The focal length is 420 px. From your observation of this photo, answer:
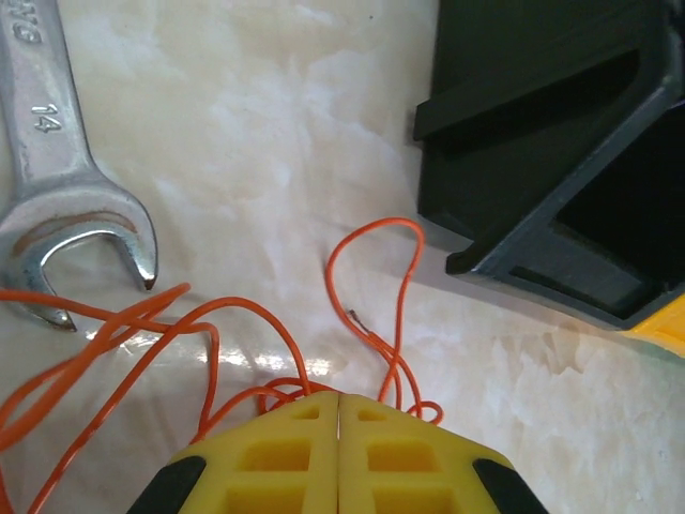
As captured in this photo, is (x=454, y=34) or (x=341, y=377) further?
(x=454, y=34)

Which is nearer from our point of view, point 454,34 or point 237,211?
point 237,211

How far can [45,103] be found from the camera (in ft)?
0.27

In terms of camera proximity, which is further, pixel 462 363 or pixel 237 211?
pixel 462 363

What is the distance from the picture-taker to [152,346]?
0.09m

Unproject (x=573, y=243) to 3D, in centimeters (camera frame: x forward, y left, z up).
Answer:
(13.1, -7.5, 0.5)

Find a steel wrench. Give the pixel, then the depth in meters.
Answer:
(64, 203), 0.083 meters

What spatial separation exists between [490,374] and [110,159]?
155 millimetres

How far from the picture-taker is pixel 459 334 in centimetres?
16.2

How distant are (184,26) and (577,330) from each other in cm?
22.8

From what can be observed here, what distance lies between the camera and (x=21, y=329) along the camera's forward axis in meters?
0.08

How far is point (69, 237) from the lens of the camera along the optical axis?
82 millimetres

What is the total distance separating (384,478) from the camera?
0.195ft

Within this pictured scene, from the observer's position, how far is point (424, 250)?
0.506 feet

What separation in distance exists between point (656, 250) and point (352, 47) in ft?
0.50

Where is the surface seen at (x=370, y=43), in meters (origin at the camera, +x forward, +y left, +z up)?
(0.147, -0.012, 0.076)

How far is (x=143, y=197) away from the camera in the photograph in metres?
0.10

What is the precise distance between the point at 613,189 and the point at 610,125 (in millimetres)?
122
